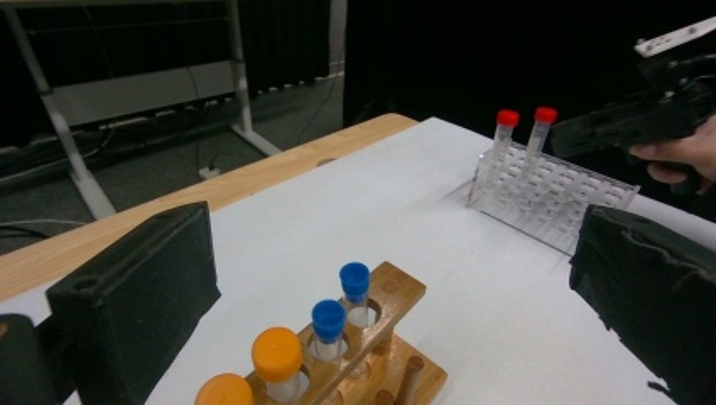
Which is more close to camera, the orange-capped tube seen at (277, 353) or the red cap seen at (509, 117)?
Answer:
the orange-capped tube
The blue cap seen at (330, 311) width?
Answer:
1.4cm
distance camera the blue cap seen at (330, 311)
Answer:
17.8cm
